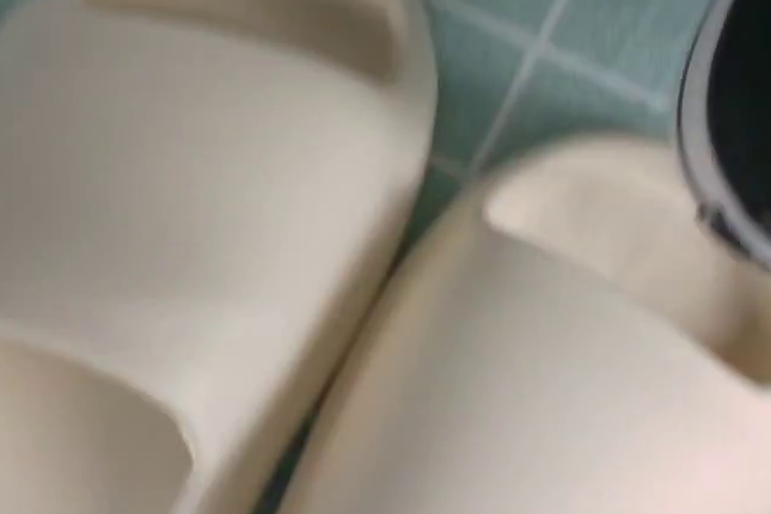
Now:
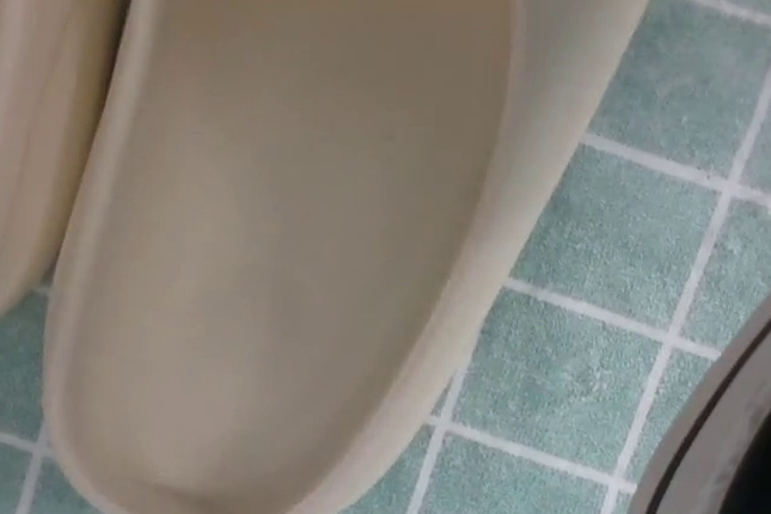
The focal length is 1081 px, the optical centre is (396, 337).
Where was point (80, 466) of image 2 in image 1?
out of view
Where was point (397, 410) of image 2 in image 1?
out of view
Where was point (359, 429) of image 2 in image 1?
out of view
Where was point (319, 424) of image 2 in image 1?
out of view
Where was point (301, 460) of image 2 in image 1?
out of view
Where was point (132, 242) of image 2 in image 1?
out of view
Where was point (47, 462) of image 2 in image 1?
out of view
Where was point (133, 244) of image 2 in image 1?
out of view
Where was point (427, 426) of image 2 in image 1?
out of view
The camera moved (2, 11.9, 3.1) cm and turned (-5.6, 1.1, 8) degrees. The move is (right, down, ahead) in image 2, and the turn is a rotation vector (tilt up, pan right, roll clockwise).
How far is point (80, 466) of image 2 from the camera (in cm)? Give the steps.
Match in image 1: out of view, so can't triangulate
Estimated depth ~ 25.5 cm
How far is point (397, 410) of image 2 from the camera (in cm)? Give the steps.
Match in image 1: out of view, so can't triangulate
Estimated depth ~ 24.6 cm
